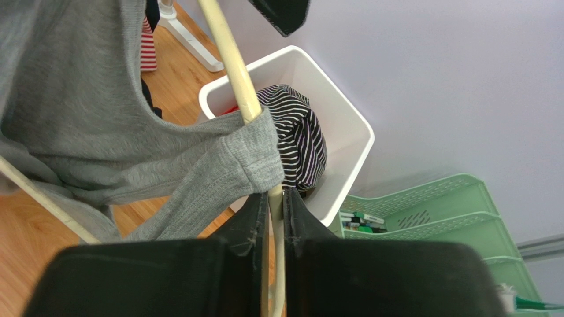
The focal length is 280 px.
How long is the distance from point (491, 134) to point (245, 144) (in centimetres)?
61.5

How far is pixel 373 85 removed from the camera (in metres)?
0.61

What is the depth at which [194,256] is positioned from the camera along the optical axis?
0.04 m

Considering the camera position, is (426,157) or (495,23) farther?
(426,157)

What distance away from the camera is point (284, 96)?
480 mm

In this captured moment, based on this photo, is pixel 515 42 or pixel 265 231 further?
pixel 515 42

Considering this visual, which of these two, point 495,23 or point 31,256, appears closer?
point 31,256

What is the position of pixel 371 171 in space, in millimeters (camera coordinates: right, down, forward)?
(239, 37, 726)

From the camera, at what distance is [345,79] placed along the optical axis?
25.11 inches

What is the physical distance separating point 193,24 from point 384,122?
53.7cm

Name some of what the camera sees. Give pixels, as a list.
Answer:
- hanger (233, 69)

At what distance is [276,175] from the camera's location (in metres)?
0.12

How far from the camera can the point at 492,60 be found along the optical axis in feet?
1.62

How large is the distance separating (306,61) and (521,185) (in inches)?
20.15

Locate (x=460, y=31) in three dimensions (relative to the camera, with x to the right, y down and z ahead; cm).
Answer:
(32.1, -22.3, 49.6)

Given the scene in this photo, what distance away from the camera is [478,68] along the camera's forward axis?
510 mm

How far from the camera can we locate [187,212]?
135mm

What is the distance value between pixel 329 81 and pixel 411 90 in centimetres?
17.1
